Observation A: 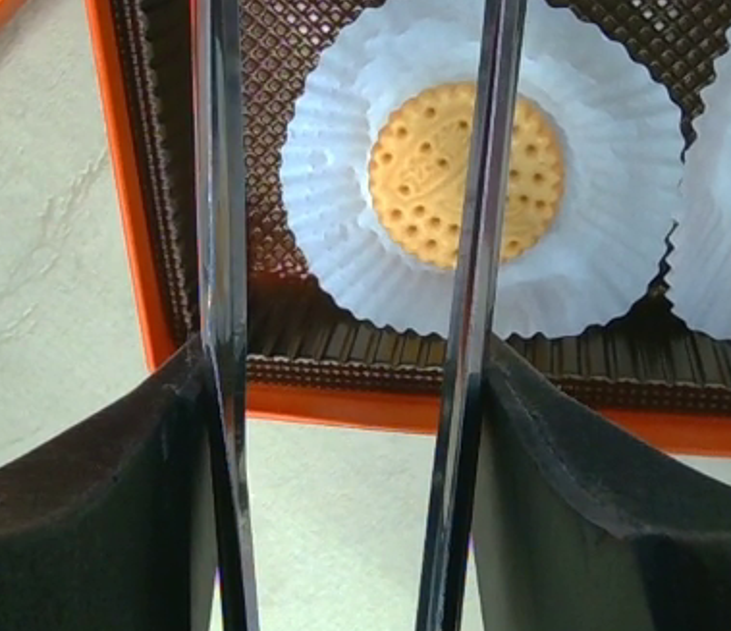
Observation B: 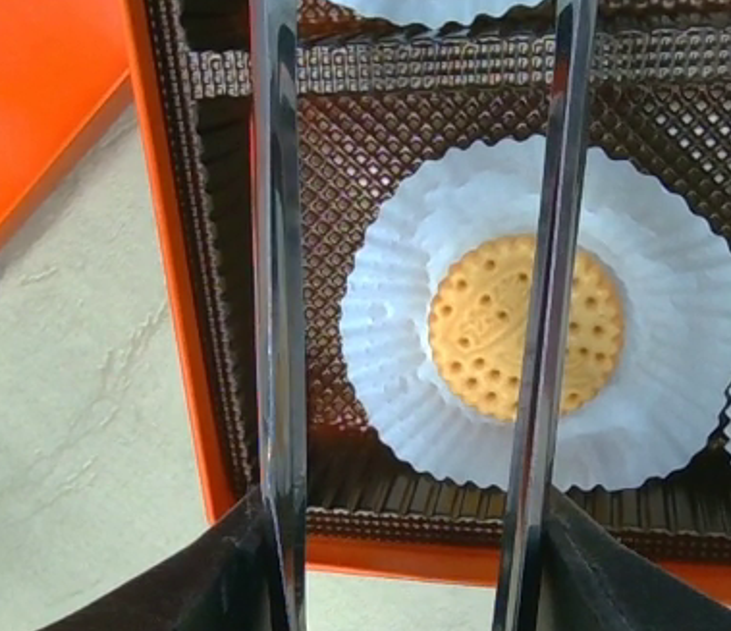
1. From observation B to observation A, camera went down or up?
down
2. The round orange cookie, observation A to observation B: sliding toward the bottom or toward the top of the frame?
toward the bottom
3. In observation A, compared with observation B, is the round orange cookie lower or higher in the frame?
higher
